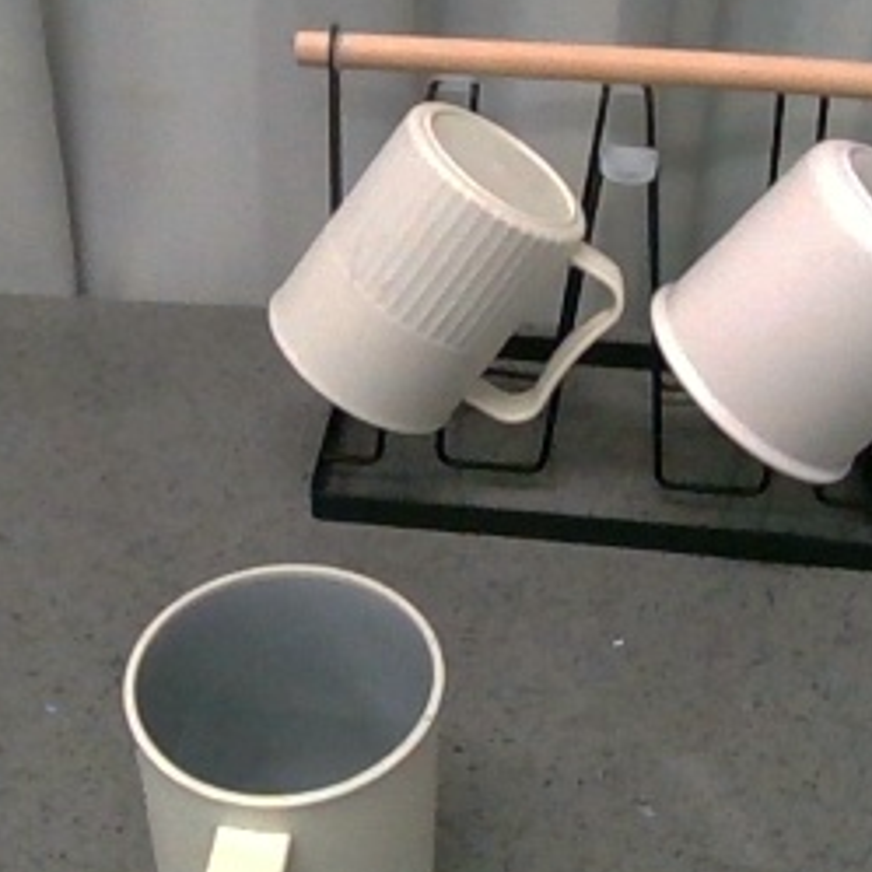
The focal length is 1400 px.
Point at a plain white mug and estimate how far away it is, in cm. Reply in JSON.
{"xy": [852, 288], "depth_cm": 44.8}
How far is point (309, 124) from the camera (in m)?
0.58
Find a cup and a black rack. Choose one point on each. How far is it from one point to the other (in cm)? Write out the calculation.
Cup: at (285, 684), depth: about 40.2 cm
Black rack: at (618, 467), depth: about 58.4 cm
Gap across the image: about 13.4 cm
Depth gap = 58.4 - 40.2 = 18.2 cm
Straight-line distance = sqrt(gap across the image^2 + depth gap^2) = sqrt(13.4^2 + 18.2^2) = 22.6 cm
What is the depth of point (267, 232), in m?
0.68
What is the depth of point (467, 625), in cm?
50.7
